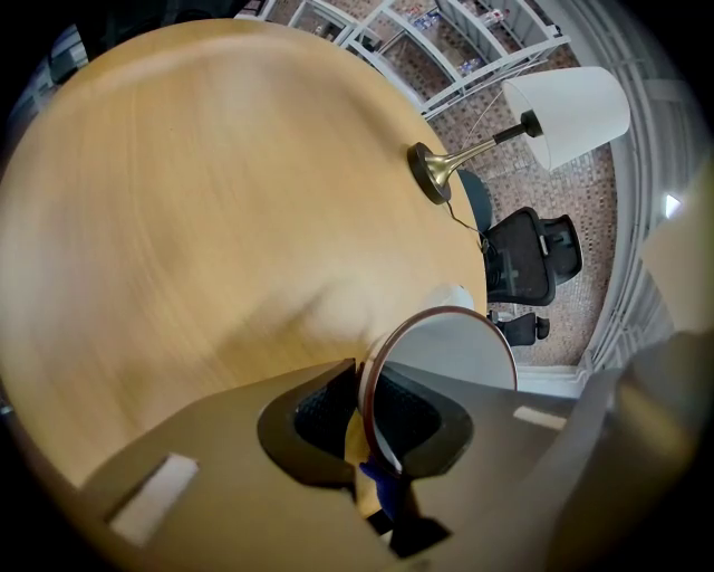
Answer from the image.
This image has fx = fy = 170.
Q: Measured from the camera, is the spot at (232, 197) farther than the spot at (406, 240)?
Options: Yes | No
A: No
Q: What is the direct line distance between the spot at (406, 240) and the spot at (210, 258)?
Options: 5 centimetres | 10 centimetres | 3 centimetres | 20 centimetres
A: 20 centimetres
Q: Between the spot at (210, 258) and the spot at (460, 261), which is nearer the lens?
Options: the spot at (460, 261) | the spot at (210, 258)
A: the spot at (210, 258)
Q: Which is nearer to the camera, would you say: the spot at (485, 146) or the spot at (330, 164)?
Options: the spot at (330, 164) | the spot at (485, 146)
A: the spot at (330, 164)
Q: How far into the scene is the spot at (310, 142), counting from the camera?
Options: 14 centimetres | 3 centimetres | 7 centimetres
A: 14 centimetres
